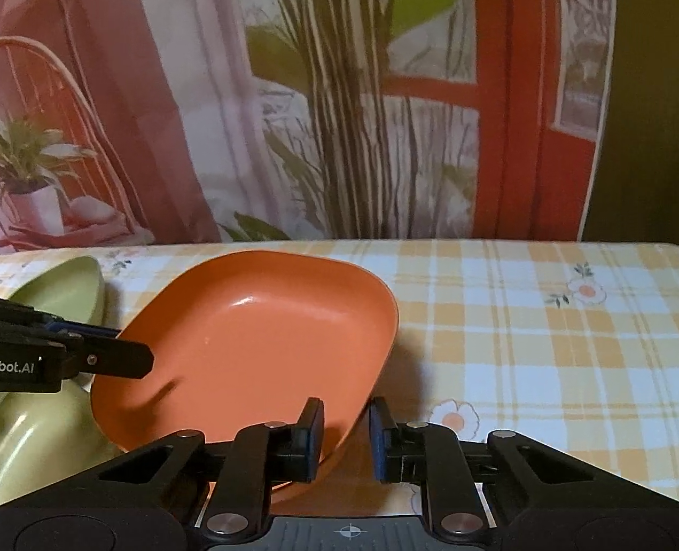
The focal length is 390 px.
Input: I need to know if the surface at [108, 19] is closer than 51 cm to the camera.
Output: Yes
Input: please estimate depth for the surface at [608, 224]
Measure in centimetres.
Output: Around 31.3 cm.
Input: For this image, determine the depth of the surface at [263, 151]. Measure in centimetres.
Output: The surface at [263, 151] sits about 36.7 cm away.
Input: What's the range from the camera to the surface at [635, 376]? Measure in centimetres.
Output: About 18.9 cm.
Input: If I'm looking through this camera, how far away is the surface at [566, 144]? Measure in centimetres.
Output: Roughly 28.2 cm from the viewpoint.
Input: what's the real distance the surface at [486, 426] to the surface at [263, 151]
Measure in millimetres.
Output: They're about 306 mm apart.
